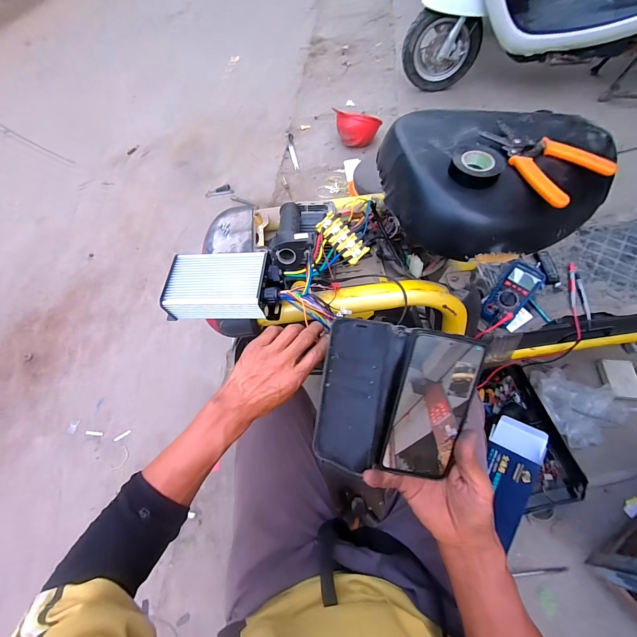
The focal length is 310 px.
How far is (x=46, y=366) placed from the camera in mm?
1139

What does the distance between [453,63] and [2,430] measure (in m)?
2.356

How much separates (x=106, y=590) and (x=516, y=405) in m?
0.917

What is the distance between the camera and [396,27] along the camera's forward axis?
76.86 inches

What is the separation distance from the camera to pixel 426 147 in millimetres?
413

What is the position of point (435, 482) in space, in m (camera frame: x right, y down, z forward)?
(0.131, 0.185, 0.350)

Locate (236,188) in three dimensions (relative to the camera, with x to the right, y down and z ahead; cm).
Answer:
(-39.6, -62.4, 149.8)

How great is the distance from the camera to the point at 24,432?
1014 mm

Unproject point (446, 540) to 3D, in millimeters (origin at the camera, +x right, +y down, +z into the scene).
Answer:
(140, 241, 338)

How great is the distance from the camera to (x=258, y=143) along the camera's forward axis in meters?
1.625

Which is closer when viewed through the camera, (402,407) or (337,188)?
(402,407)

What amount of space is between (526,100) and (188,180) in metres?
1.670

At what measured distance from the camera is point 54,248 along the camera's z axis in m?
1.405

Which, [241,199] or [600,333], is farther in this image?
[241,199]

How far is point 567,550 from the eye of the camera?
738 millimetres

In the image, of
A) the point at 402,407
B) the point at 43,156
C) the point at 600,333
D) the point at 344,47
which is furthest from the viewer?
the point at 344,47

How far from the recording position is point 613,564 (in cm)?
58.8

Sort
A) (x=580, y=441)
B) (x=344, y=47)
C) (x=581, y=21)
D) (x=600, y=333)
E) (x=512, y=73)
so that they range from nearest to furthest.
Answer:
(x=600, y=333), (x=580, y=441), (x=581, y=21), (x=512, y=73), (x=344, y=47)

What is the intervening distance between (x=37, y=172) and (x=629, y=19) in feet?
9.119

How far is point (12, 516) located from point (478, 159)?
55.41 inches

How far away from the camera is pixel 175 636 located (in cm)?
74.0

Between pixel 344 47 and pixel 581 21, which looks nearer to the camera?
pixel 581 21

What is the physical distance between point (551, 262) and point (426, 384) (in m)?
0.574
